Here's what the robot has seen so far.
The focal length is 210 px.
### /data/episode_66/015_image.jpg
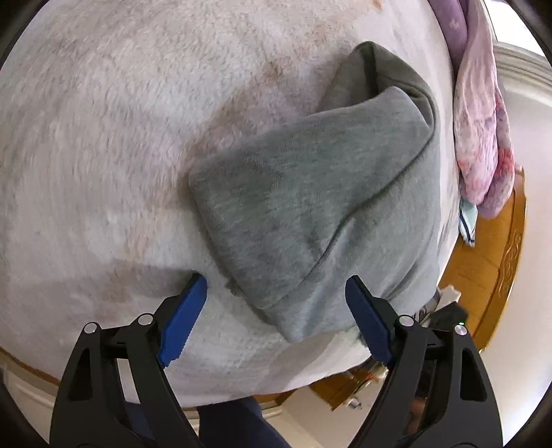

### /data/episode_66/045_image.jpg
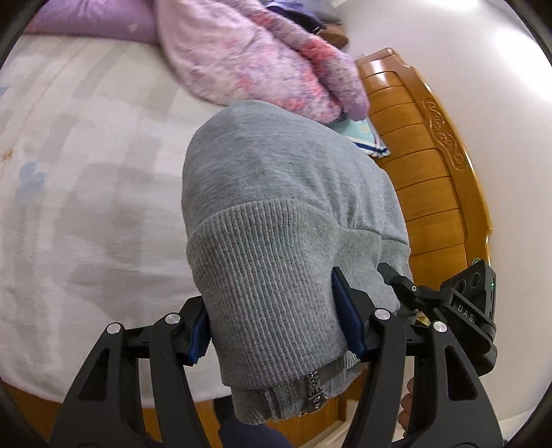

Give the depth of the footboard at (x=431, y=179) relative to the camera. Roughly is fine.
Approximately 35 inches.
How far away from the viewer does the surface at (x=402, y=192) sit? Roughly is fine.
Approximately 39 inches.
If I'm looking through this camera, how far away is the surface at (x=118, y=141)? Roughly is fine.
Approximately 13 inches.
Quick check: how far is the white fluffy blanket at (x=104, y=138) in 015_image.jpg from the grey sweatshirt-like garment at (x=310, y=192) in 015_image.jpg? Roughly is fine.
Approximately 4 inches.
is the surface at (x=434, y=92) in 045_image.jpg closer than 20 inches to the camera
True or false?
False.
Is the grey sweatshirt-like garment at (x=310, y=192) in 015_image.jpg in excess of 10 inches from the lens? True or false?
False.
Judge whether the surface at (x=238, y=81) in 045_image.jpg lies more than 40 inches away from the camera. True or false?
False.
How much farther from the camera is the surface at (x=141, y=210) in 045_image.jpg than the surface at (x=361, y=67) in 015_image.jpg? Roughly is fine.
9 inches.
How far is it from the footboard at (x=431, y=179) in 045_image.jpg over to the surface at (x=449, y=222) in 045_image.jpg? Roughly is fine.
Approximately 10 inches.
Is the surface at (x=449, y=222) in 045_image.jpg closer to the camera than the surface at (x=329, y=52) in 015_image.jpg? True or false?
False.
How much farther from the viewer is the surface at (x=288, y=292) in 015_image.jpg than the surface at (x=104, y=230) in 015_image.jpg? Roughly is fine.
Approximately 2 inches.
